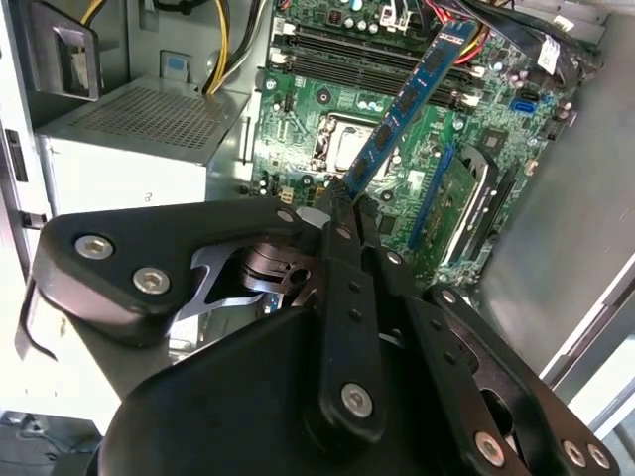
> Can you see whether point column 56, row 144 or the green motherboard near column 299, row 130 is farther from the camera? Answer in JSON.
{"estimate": "green motherboard near column 299, row 130"}
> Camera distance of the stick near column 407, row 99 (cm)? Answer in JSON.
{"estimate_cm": 15.3}
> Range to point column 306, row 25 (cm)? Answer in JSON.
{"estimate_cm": 28.4}
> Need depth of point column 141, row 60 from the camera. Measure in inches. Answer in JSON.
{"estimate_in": 12.2}
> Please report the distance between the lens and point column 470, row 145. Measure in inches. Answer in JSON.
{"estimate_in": 12.1}
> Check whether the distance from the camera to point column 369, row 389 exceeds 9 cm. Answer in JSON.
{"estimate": false}
